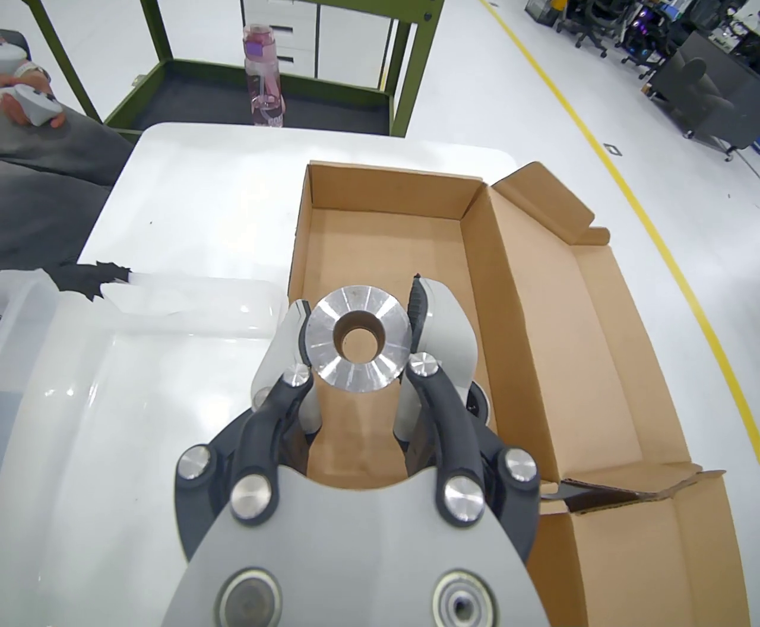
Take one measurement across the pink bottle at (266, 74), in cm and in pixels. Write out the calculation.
Real span ≈ 7.7 cm
Endpoints: (246, 77), (280, 73)
Apparent span = sqrt((280 - 246)^2 + (77 - 73)^2) = 34 px
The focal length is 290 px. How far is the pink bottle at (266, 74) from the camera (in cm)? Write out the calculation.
Depth = focal length * real span / apparent span = 290 * 7.7 / 34 = 65.7 cm
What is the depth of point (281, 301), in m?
0.212
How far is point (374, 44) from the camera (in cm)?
144.9
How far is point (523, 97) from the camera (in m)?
1.912
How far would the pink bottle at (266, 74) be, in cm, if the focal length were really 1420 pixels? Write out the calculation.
Depth = focal length * real span / apparent span = 1420 * 7.7 / 34 = 321.6 cm
